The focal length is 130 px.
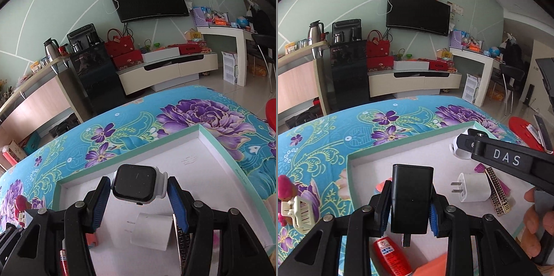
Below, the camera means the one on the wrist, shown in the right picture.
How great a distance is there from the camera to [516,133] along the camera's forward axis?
1.180 ft

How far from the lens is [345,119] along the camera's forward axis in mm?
299

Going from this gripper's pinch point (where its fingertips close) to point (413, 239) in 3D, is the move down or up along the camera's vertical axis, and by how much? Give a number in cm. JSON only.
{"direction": "down", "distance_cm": 7.5}

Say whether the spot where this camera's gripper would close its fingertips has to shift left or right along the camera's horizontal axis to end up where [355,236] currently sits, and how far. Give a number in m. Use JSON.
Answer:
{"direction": "left", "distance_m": 0.020}

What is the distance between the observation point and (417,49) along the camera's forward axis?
1.47 meters

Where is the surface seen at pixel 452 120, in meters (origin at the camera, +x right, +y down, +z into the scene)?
(0.097, -0.049, 0.340)

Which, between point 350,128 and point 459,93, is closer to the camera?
point 350,128

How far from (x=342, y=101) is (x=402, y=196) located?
1233 millimetres

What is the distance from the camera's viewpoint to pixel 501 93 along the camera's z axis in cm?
208.2

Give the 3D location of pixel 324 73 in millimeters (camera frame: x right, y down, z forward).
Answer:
(-894, -675, 957)

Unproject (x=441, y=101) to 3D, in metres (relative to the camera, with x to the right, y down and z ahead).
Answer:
(0.086, -0.121, 0.421)

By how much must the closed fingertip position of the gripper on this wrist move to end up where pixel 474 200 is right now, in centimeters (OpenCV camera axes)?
(9.5, 4.2, 3.2)

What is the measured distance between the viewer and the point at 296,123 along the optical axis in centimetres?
66.8

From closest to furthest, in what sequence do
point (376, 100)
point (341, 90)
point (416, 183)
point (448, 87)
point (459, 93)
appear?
point (416, 183), point (341, 90), point (376, 100), point (448, 87), point (459, 93)

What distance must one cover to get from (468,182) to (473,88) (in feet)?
5.57

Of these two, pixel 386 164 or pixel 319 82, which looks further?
pixel 319 82

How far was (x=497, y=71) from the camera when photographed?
2.30 metres

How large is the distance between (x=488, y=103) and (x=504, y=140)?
1.91 metres

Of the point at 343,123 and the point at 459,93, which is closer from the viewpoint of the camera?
the point at 343,123

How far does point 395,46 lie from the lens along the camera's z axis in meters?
1.29

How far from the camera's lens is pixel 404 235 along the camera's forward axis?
0.261ft

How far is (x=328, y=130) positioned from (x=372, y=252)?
10.94 inches

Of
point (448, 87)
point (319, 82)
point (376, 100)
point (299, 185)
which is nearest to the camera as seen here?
point (299, 185)

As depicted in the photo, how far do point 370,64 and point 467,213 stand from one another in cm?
144.1

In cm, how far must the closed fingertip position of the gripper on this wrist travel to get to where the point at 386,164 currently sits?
9.3

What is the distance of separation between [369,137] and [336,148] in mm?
75

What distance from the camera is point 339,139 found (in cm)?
24.5
